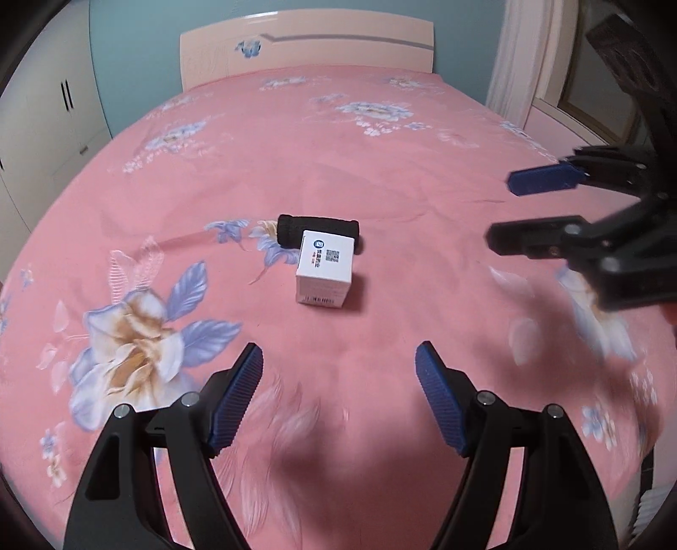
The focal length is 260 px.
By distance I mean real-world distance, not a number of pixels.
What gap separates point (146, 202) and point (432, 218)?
0.461m

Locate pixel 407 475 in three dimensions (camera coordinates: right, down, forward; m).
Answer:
(0.048, 0.140, 0.144)

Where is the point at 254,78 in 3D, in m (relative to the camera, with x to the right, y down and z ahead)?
(-0.505, -1.180, 1.097)

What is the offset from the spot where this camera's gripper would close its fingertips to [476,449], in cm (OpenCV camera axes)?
(3.7, 1.1, -7.8)

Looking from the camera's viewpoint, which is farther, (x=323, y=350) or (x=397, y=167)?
(x=397, y=167)

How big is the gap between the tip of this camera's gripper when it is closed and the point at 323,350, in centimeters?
8.9

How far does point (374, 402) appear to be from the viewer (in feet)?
0.610

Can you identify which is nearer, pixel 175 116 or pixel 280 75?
pixel 175 116

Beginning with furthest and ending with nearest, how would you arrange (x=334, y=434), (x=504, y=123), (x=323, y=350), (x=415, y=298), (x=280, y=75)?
(x=280, y=75) > (x=504, y=123) > (x=415, y=298) > (x=323, y=350) > (x=334, y=434)

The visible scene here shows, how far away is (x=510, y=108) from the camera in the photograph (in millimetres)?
1237

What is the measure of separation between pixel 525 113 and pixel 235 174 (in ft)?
6.301

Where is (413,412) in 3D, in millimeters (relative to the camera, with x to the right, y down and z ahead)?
(56, 102, 179)

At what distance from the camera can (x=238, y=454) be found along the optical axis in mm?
146

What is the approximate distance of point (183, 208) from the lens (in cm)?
31.8

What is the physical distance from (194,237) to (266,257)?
0.335ft

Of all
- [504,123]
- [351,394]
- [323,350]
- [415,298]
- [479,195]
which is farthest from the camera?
[504,123]

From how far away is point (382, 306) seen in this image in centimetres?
24.3

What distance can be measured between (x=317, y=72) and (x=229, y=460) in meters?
1.613

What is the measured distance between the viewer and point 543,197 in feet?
1.265

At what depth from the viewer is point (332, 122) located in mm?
536

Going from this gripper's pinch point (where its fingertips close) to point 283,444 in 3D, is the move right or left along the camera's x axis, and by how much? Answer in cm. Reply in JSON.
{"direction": "left", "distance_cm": 4.2}

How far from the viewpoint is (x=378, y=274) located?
0.869 ft

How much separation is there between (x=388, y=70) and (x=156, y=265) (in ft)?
5.838

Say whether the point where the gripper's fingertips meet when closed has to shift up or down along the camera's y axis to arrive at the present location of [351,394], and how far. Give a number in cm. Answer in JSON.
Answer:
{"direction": "down", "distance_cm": 5.4}

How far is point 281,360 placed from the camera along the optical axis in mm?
206

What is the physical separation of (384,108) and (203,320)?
74.3 cm

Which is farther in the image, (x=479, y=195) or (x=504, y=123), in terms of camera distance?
(x=504, y=123)
